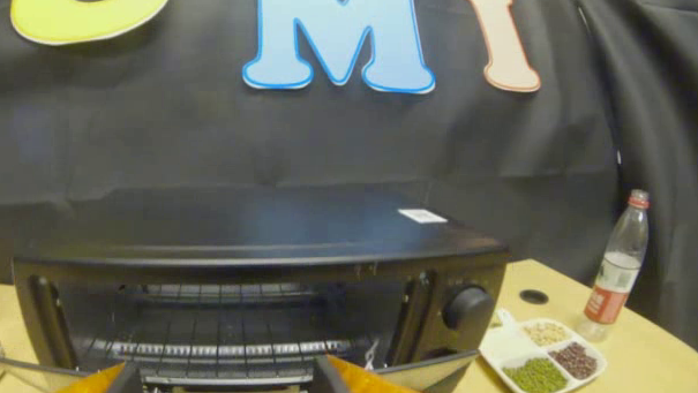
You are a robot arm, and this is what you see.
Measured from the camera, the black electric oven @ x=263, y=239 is 9.4 inches away.
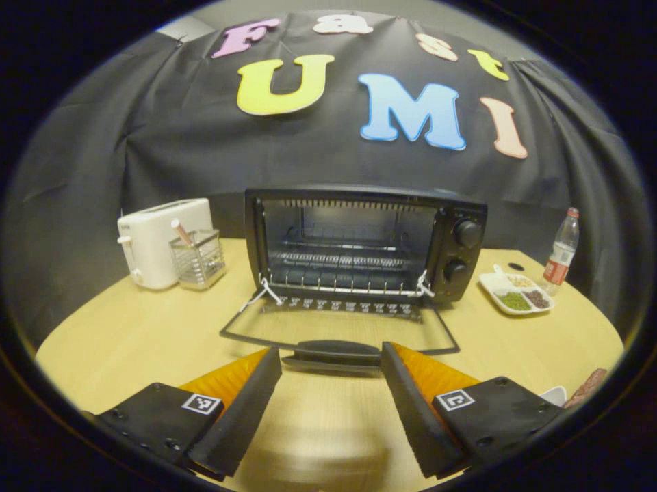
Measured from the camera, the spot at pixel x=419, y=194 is 10.3 inches away.
